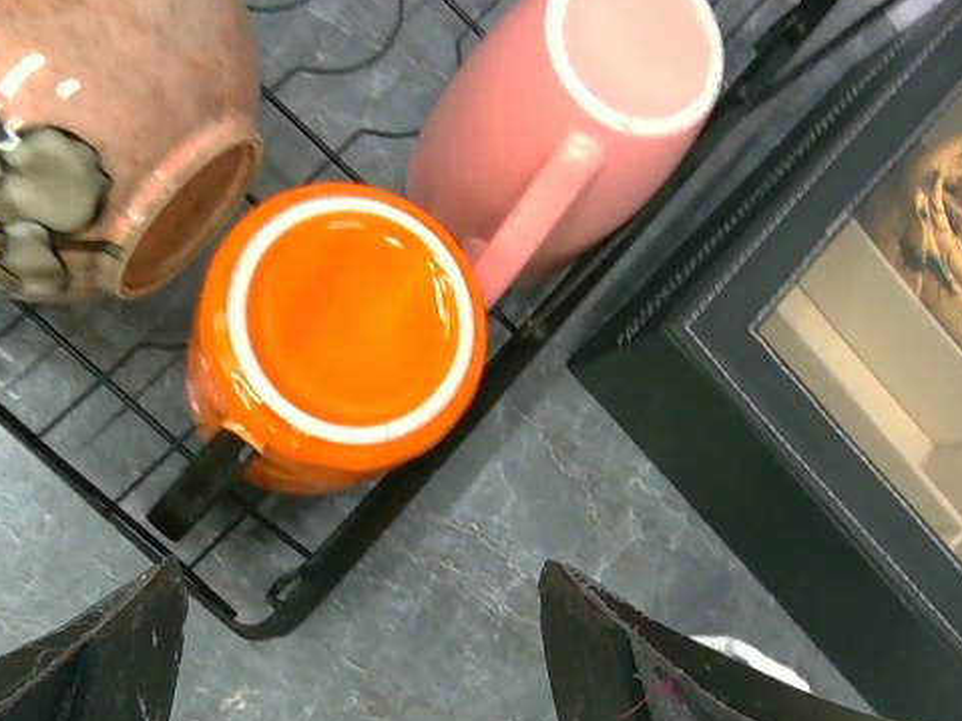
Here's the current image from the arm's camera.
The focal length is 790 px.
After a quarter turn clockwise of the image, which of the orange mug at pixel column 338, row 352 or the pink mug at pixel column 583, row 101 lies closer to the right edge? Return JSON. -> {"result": "the pink mug"}
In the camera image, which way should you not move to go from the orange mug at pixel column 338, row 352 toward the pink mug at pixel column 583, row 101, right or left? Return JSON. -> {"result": "left"}
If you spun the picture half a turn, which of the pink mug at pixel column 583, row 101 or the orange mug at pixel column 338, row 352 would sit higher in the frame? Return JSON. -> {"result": "the orange mug"}
